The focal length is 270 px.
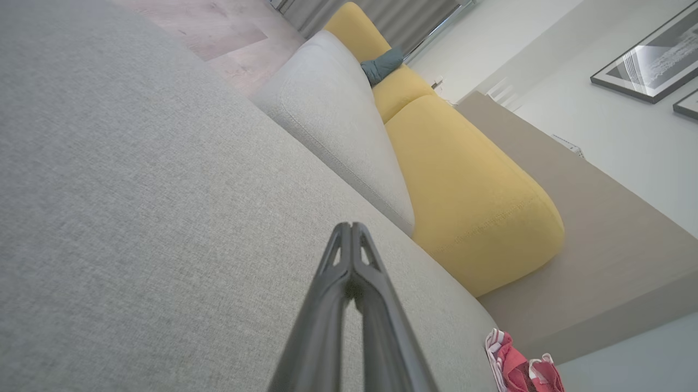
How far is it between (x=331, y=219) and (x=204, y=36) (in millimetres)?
1387

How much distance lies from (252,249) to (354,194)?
279mm

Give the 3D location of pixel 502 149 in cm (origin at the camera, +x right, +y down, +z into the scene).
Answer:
(74.1, -28.2, 127.4)

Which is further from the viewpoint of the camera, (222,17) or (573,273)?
(222,17)

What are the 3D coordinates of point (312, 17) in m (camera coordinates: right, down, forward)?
(-0.434, -2.248, 3.090)

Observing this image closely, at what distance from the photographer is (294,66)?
2.904 ft

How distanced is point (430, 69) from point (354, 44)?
2.506 ft

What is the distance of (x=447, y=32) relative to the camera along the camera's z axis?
2818 millimetres

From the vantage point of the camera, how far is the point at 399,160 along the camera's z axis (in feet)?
4.015

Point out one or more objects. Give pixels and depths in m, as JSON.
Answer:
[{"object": "garment", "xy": [515, 368], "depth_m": 0.437}]

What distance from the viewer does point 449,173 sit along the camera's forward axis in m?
0.928

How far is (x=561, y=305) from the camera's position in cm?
74.0

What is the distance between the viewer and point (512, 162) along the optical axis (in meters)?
0.853

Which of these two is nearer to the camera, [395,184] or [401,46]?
[395,184]

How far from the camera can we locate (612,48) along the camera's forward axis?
146.1 cm

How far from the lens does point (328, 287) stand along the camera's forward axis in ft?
0.236

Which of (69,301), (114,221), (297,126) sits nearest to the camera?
(69,301)

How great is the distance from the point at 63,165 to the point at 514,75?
2.168 meters
